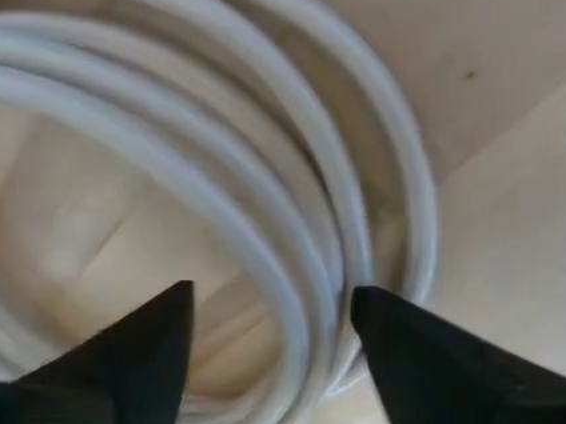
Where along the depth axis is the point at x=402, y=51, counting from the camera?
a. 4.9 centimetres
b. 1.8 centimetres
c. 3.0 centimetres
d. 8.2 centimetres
d.
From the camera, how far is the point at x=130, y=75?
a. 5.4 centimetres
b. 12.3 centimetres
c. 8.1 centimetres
c.
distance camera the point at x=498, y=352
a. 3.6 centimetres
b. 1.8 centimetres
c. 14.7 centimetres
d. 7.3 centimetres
d.
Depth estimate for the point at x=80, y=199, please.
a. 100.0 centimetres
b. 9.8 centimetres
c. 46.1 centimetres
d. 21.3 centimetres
b.
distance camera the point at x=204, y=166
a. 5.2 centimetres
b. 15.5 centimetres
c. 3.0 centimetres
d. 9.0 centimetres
d.
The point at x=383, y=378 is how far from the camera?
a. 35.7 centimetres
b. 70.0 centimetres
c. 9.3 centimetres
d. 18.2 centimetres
c.
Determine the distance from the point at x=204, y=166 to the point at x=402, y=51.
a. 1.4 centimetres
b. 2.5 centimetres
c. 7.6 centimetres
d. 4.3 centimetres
d.
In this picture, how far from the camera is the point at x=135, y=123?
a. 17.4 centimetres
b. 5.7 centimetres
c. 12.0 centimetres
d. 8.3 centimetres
d.
